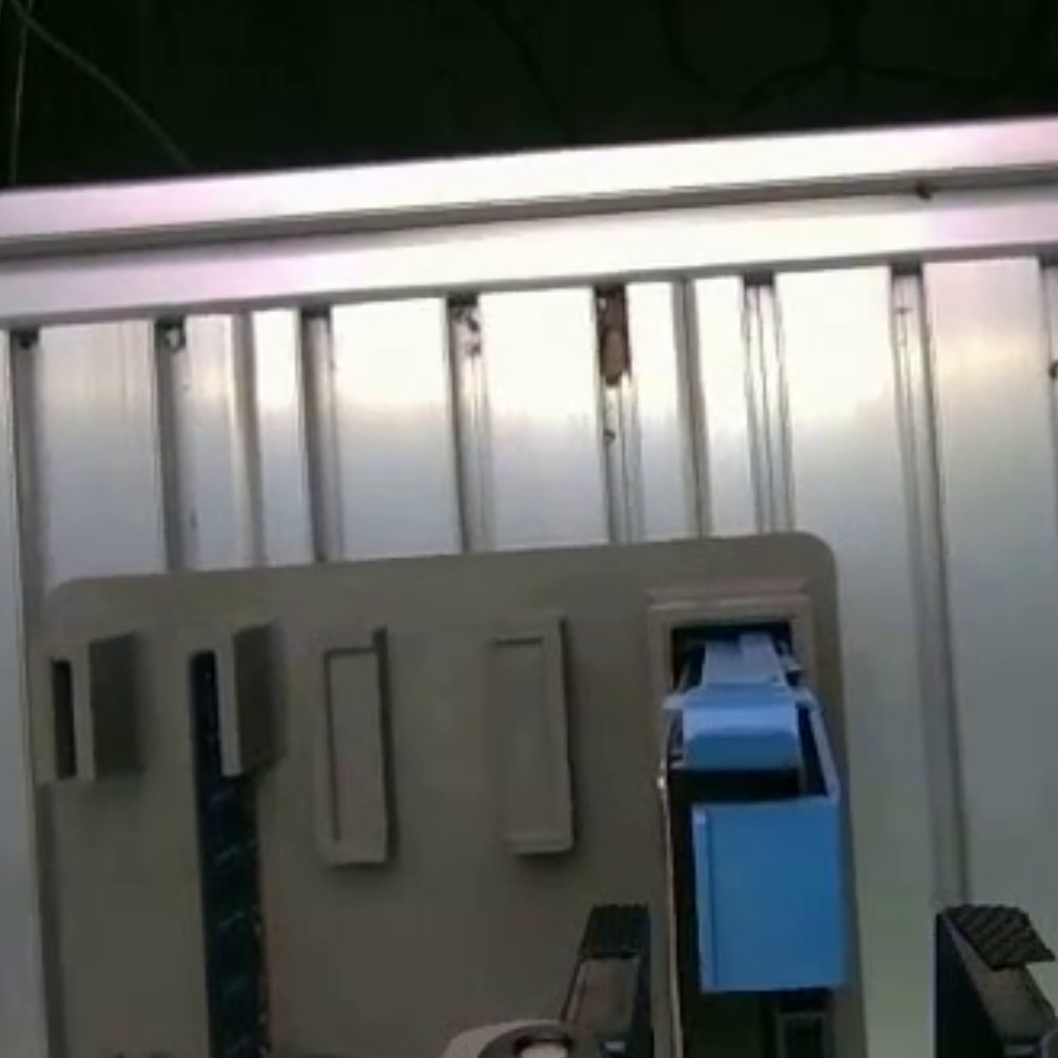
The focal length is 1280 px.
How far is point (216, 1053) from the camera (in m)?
0.303
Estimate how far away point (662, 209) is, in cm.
34.3
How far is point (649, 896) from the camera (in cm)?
32.5
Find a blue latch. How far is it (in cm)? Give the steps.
Pixel: (761, 774)
Endpoints: (691, 821), (838, 804)
Apparent size = sqrt((838 - 691)^2 + (821 - 804)^2) = 148 px
Real size: about 2.1 cm
Depth = focal length * real size / apparent size = 1280 * 2.1 / 148 = 18.2 cm
